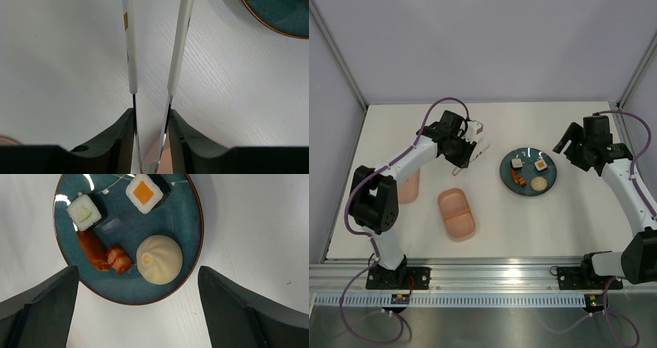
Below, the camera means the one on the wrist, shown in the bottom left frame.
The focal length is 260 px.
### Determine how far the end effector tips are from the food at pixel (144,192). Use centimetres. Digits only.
16.1

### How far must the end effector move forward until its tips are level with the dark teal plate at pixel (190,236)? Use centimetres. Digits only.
10.9

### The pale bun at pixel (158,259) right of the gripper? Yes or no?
Yes

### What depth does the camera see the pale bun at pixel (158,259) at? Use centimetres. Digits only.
28.6

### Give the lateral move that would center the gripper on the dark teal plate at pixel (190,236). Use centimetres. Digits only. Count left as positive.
-5.9

